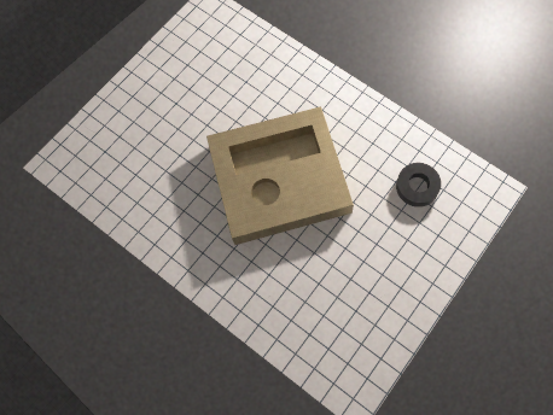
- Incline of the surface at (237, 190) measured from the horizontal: 0°
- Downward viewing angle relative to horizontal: 70°
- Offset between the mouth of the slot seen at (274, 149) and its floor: 3.0 cm
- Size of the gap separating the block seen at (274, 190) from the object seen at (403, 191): 7.7 cm
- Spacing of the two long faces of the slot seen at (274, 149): 5.0 cm
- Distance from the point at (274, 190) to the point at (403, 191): 19.7 cm
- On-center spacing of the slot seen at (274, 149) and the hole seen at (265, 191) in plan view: 7.0 cm
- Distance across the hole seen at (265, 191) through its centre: 4.3 cm
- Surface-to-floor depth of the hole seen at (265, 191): 1.6 cm
